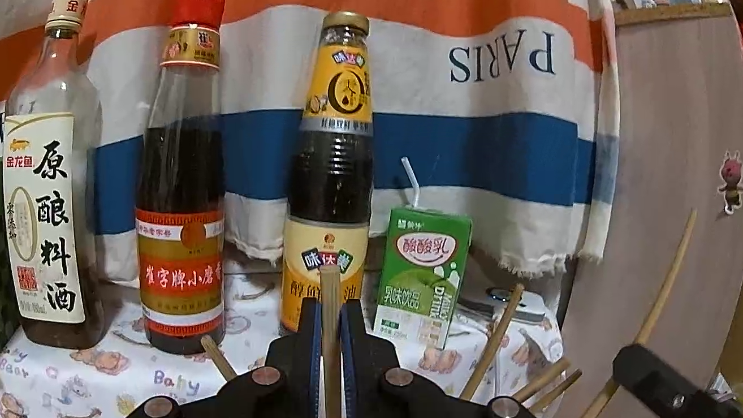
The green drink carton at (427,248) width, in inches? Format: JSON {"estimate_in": 2.5}
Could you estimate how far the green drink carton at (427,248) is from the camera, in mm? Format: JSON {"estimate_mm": 255}
